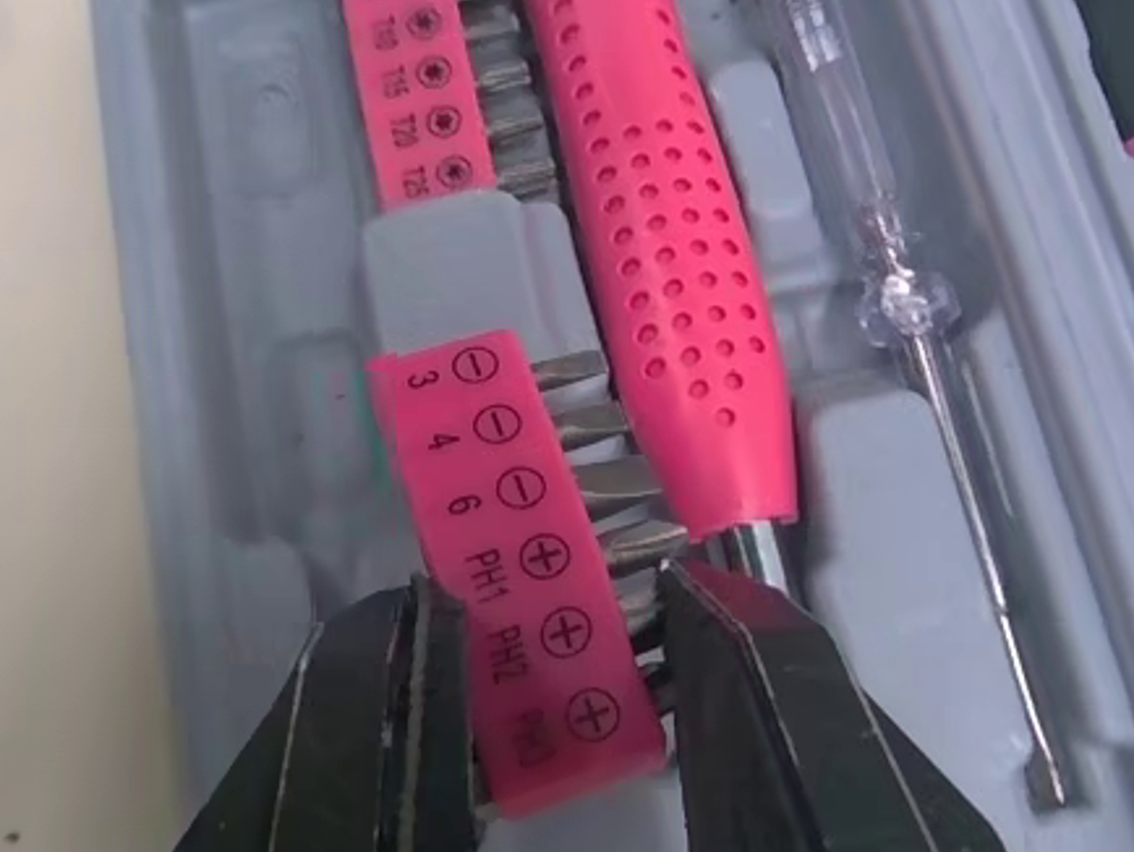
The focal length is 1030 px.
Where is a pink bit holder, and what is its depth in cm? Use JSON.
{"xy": [508, 576], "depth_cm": 10.2}
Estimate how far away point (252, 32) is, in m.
0.16
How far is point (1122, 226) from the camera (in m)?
0.12
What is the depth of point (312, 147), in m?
0.15
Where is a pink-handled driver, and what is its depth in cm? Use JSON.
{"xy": [654, 186], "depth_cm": 13.1}
